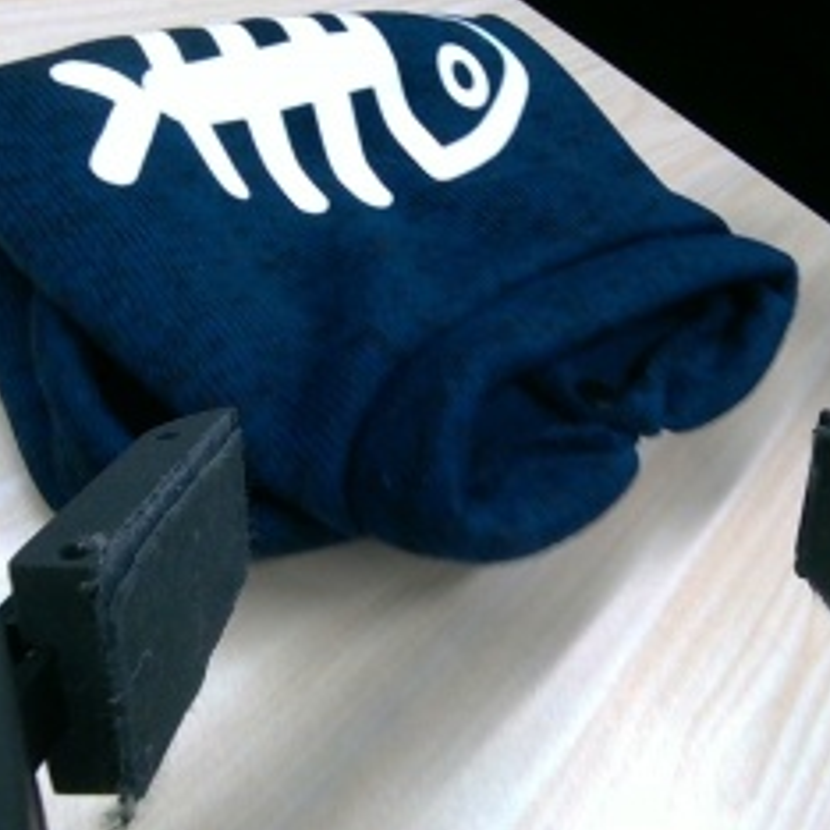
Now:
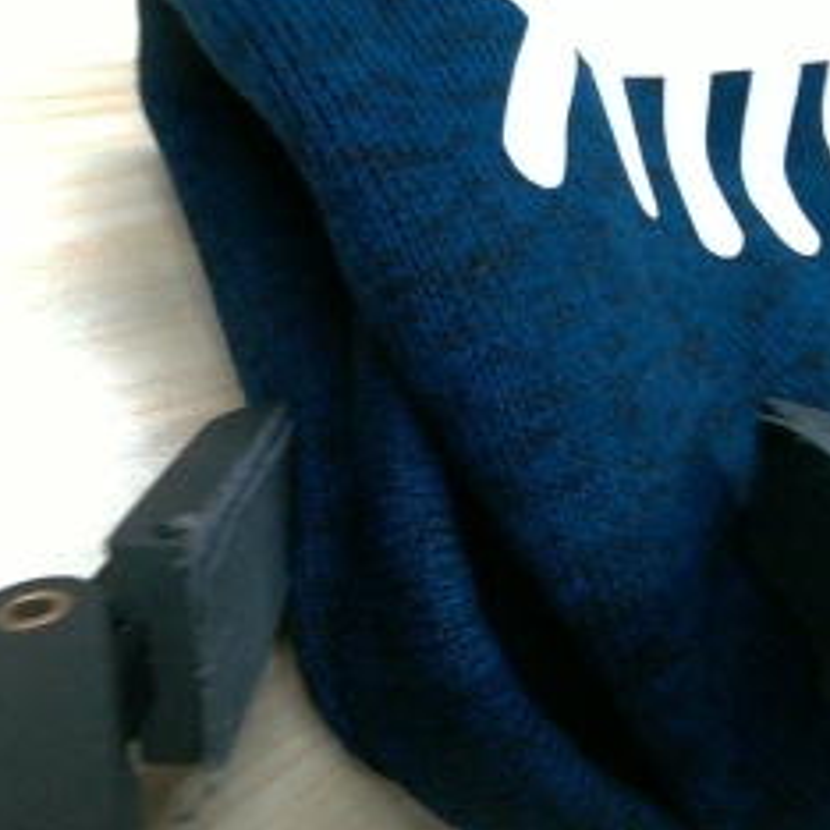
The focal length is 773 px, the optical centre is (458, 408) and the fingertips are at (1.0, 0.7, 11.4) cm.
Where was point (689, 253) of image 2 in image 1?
[284, 214]
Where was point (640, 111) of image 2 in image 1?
[230, 142]
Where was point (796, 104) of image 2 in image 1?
[357, 118]
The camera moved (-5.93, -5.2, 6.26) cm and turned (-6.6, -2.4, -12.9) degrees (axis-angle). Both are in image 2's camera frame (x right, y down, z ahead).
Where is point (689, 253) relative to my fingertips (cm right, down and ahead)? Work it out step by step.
Match in image 1: (284, 214)
Lens distortion: small
Without the rotation = (284, 214) rotated by (6.6, 2.4, 12.9) degrees = (371, 87)
Disparity in x = 371 − 689 = -318 px
Pixels from centre = 371 − 458 = -87 px
Depth = (focal length × move right − pixels from centre × move ahead) / disparity = (773 × (-5.93) − (-87) × 6.26) / (-318) = (-4583.89 − (-544.62)) / (-318) = -4039.27 / (-318) = 12.7 cm
Right of the camera = (x − centre x) × depth / focal length = (689 − 458) × 12.7 / 773 = 3.8 cm
Down from the camera = (y − centre y) × depth / focal length = (253 − 408) × 12.7 / 773 = -2.5 cm
Offset = (right, down, depth) − fingertips = (3.8, -2.5, 12.7) − (1.0, 0.7, 11.4) = (2.8, -3.2, 1.3) cm
Is that point where the fingertips would close? no
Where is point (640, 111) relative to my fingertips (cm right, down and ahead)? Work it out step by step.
Match in image 1: (230, 142)
Lens distortion: small
Without the rotation = (230, 142) rotated by (6.6, 2.4, 12.9) degrees = (331, -2)
Disparity in x = 331 − 640 = -309 px
Pixels from centre = 331 − 458 = -127 px
Depth = (focal length × move right − pixels from centre × move ahead) / disparity = (773 × (-5.93) − (-127) × 6.26) / (-309) = (-4583.89 − (-795.02)) / (-309) = -3788.87 / (-309) = 12.3 cm
Right of the camera = (x − centre x) × depth / focal length = (640 − 458) × 12.3 / 773 = 2.9 cm
Down from the camera = (y − centre y) × depth / focal length = (111 − 408) × 12.3 / 773 = -4.7 cm
Offset = (right, down, depth) − fingertips = (2.9, -4.7, 12.3) − (1.0, 0.7, 11.4) = (1.9, -5.4, 0.9) cm
Is that point where the fingertips would close? no
